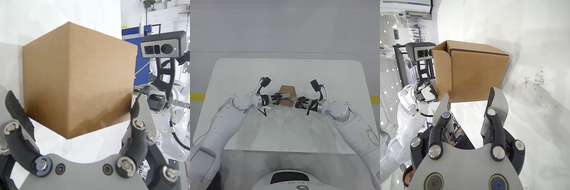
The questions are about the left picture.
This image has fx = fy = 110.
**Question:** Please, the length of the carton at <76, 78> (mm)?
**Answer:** 125

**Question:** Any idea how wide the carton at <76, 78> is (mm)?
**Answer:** 87

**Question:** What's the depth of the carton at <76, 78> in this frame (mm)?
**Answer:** 84

